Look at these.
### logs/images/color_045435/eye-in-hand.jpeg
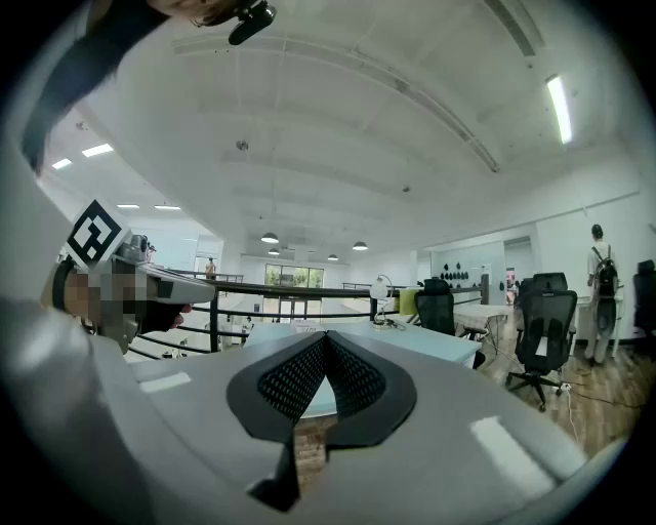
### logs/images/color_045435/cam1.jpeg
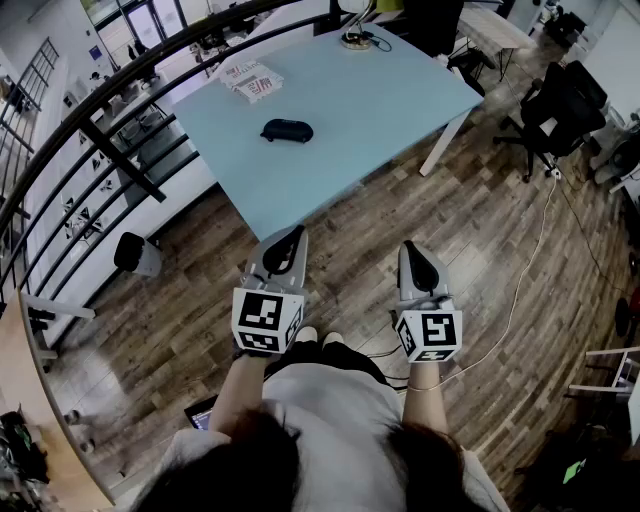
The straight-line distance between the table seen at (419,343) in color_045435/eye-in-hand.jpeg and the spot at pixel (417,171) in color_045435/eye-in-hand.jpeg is 3.67 m.
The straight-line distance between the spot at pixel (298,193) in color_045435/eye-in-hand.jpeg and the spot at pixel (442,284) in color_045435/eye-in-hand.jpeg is 4.04 m.
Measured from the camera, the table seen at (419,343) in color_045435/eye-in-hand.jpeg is 0.73 m away.
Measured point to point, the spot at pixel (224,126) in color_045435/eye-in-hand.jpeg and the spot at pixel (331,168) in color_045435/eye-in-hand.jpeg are 2.35 m apart.
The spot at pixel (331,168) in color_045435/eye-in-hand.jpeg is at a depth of 3.30 m.
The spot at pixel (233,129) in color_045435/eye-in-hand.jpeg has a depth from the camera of 2.05 m.
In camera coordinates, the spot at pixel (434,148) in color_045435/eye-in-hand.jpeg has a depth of 2.28 m.
